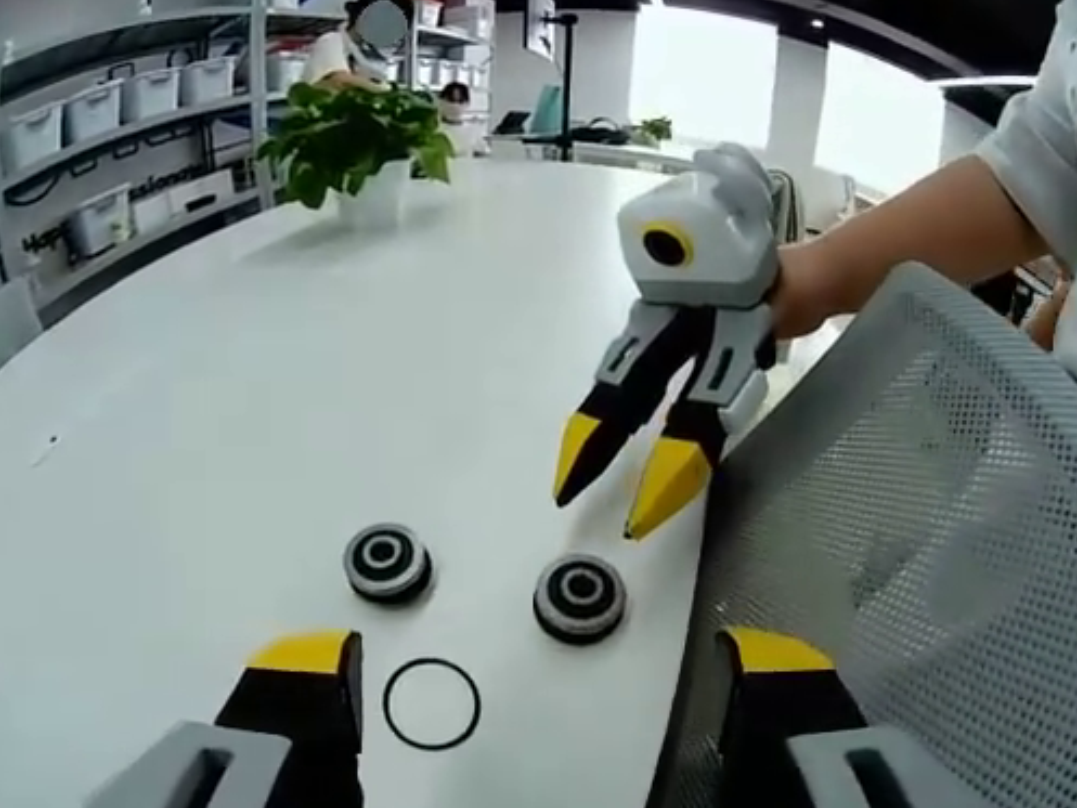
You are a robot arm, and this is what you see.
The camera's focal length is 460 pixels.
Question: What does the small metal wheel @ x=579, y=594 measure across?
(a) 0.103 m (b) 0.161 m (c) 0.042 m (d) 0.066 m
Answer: c

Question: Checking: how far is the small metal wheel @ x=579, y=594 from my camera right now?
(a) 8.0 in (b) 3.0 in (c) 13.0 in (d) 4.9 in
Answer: a

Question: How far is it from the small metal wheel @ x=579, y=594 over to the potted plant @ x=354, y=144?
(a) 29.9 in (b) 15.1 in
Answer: a

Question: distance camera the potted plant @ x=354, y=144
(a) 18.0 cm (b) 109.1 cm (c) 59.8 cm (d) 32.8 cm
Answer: c

